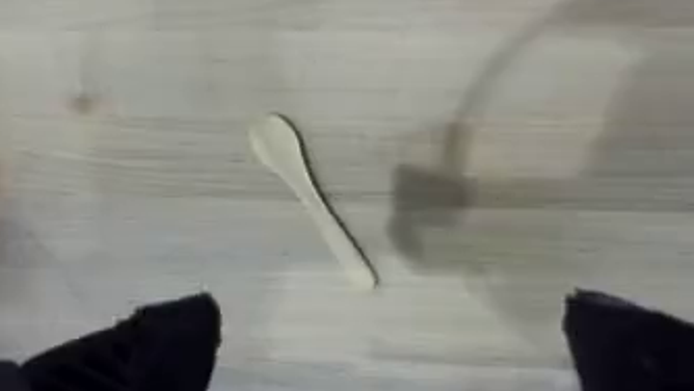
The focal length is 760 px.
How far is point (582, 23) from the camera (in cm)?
37.8
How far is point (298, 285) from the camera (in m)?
0.432
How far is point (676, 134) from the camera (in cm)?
38.3
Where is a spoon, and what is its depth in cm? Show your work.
Position in the image: (312, 200)
Opposite edges: (258, 120), (377, 279)
Size in the image = √((377 - 258)² + (279 - 120)²) = 199 px
Real size ≈ 10.8 cm
Depth = focal length × real size / size in the image = 760 × 10.8 / 199 = 41.2 cm
